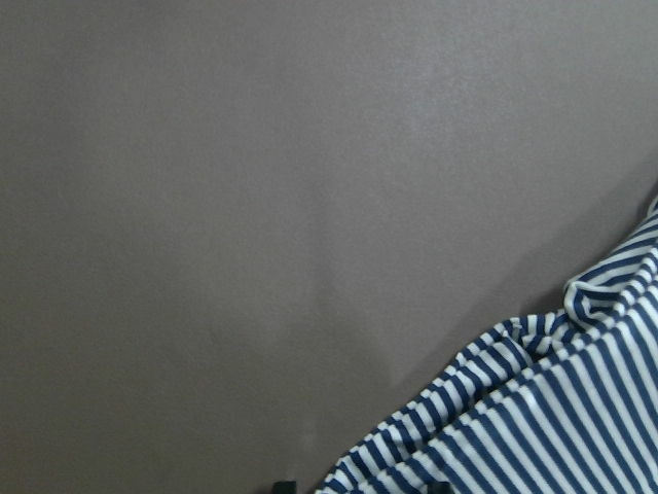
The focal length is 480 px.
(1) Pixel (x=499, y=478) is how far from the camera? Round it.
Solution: About 15 centimetres
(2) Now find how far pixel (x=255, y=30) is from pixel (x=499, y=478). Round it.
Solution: About 17 centimetres
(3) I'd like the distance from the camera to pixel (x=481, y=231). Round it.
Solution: About 19 centimetres
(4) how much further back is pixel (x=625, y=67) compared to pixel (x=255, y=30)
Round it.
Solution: About 4 centimetres
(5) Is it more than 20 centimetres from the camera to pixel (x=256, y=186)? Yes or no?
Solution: No
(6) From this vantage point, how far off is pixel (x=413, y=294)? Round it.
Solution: About 18 centimetres
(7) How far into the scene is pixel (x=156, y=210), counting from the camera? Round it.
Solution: About 16 centimetres
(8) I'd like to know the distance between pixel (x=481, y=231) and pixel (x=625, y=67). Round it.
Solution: About 11 centimetres
